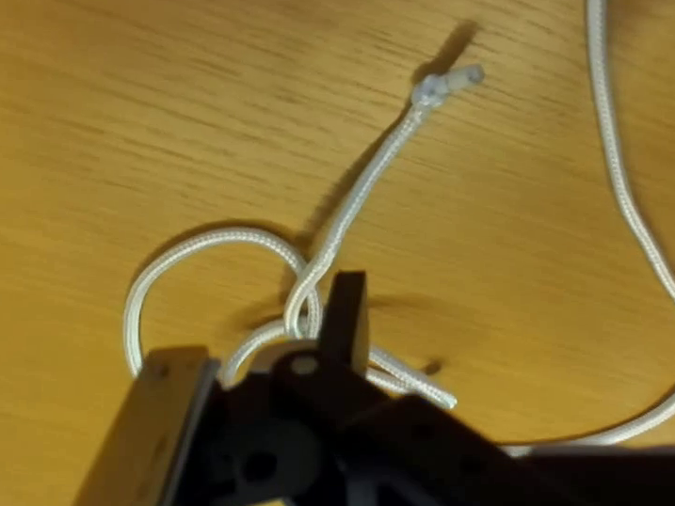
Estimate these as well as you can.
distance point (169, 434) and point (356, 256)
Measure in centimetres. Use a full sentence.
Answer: distance from point (169, 434) to point (356, 256) is roughly 18.0 cm
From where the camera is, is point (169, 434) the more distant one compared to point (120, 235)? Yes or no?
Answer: No
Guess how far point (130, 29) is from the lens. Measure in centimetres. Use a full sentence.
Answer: From the viewpoint of this photo, point (130, 29) is 23.3 cm away.
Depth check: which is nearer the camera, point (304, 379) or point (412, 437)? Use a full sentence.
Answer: Looking at point (304, 379) and point (412, 437), what sits nearer the lens is point (412, 437).
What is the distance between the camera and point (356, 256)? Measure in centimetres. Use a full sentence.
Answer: The distance from the camera to point (356, 256) is 27.8 cm.
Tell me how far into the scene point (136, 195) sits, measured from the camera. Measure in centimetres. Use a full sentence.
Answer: Measured from the camera, point (136, 195) is 27.4 cm away.
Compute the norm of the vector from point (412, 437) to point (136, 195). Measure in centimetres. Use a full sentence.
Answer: The 3D distance between point (412, 437) and point (136, 195) comes to 20.6 cm.
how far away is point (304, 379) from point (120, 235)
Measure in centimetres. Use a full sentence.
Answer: The vector from point (120, 235) to point (304, 379) has a length of 19.2 cm.
